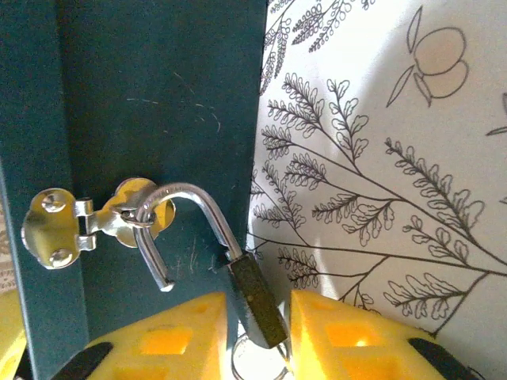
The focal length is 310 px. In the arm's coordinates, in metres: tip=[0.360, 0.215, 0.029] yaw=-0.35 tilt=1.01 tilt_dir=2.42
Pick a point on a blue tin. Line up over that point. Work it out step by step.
Blue tin: pixel (158, 95)
Spot straight below the gripper: (259, 307)
Offset right in the picture ≈ -0.017 m
Offset up in the picture ≈ 0.063 m
Picture right, in the arm's axes = (cos(yaw), sin(yaw)) = (cos(-0.35), sin(-0.35)) = (0.939, -0.343)
Picture up, in the arm's axes = (-sin(yaw), cos(yaw)) = (0.343, 0.939)
Move = offset right × picture right + offset up × picture up = -0.017 × (0.939, -0.343) + 0.063 × (0.343, 0.939) = (0.006, 0.065) m
Goal = tip + move = (0.360, 0.215) + (0.006, 0.065) = (0.366, 0.280) m
Length of the move = √(0.006² + 0.065²) = 0.065 m
Lined up before the move (within 0.02 m)? 0.065 ≥ 0.02, so no
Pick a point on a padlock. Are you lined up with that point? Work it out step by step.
Padlock: pixel (253, 283)
Spot straight below the gripper: (259, 307)
Offset right in the picture ≈ -0.002 m
Offset up in the picture ≈ 0.007 m
Picture right, in the arm's axes = (cos(yaw), sin(yaw)) = (cos(-0.35), sin(-0.35)) = (0.939, -0.343)
Picture up, in the arm's axes = (-sin(yaw), cos(yaw)) = (0.343, 0.939)
Move = offset right × picture right + offset up × picture up = -0.002 × (0.939, -0.343) + 0.007 × (0.343, 0.939) = (0.001, 0.007) m
Goal = tip + move = (0.360, 0.215) + (0.001, 0.007) = (0.361, 0.222) m
Length of the move = √(0.001² + 0.007²) = 0.007 m
Lined up (within 0.02 m)? 0.007 < 0.02, so yes
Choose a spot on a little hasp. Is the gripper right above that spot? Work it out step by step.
Little hasp: pixel (74, 226)
Spot straight below the gripper: (259, 307)
Offset right in the picture ≈ -0.018 m
Offset up in the picture ≈ 0.029 m
Picture right, in the arm's axes = (cos(yaw), sin(yaw)) = (cos(-0.35), sin(-0.35)) = (0.939, -0.343)
Picture up, in the arm's axes = (-sin(yaw), cos(yaw)) = (0.343, 0.939)
Move = offset right × picture right + offset up × picture up = -0.018 × (0.939, -0.343) + 0.029 × (0.343, 0.939) = (-0.007, 0.033) m
Goal = tip + move = (0.360, 0.215) + (-0.007, 0.033) = (0.353, 0.248) m
Length of the move = √((-0.007)² + 0.033²) = 0.034 m
Lined up (within 0.02 m)? 0.034 ≥ 0.02, so no
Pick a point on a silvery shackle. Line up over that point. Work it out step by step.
Silvery shackle: pixel (201, 204)
Spot straight below the gripper: (259, 307)
Offset right in the picture ≈ -0.014 m
Offset up in the picture ≈ 0.031 m
Picture right, in the arm's axes = (cos(yaw), sin(yaw)) = (cos(-0.35), sin(-0.35)) = (0.939, -0.343)
Picture up, in the arm's axes = (-sin(yaw), cos(yaw)) = (0.343, 0.939)
Move = offset right × picture right + offset up × picture up = -0.014 × (0.939, -0.343) + 0.031 × (0.343, 0.939) = (-0.003, 0.034) m
Goal = tip + move = (0.360, 0.215) + (-0.003, 0.034) = (0.357, 0.249) m
Length of the move = √((-0.003)² + 0.034²) = 0.034 m
Lined up before the move (within 0.02 m)? 0.034 ≥ 0.02, so no
